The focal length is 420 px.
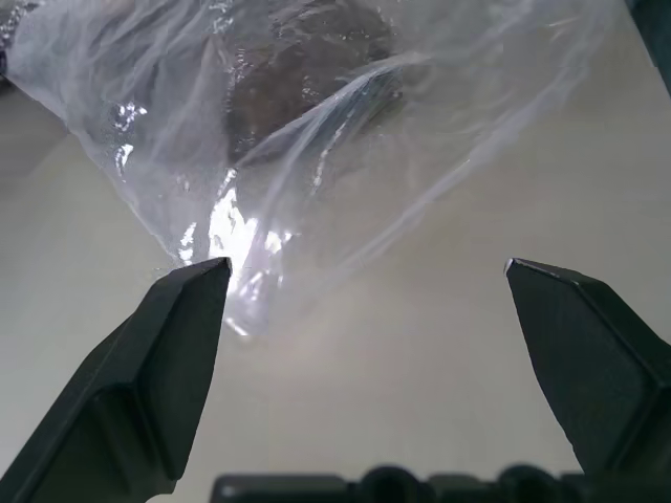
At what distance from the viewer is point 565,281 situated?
8.1 centimetres

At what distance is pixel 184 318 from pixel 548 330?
0.238 feet

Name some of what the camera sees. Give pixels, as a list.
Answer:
- crinkled bag [346, 188]
- cap [303, 64]

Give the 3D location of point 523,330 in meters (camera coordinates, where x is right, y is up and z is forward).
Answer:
(0.044, -0.018, 0.096)

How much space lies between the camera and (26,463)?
52mm

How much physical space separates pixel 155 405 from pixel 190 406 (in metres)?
0.014

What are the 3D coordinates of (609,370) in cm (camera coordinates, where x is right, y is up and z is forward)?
(4.5, -1.9, 6.8)

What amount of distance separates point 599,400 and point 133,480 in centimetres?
7.8

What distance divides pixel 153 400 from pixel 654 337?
0.080 metres

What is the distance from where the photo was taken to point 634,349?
0.210 feet

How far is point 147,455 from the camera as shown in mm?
65

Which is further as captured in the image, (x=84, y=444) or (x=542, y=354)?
(x=542, y=354)

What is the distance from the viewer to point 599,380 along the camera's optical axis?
70 mm

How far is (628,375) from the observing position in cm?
6.4

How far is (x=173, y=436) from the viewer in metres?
0.068

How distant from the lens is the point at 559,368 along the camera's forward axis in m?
0.082

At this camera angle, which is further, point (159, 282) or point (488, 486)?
point (159, 282)
